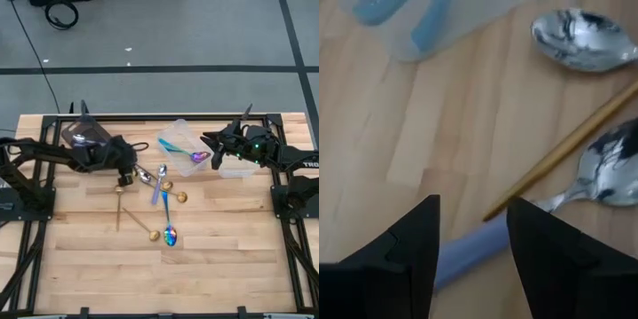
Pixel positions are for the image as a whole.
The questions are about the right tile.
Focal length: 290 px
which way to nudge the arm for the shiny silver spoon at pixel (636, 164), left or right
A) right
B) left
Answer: A) right
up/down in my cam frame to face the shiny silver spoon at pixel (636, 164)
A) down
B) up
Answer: B) up
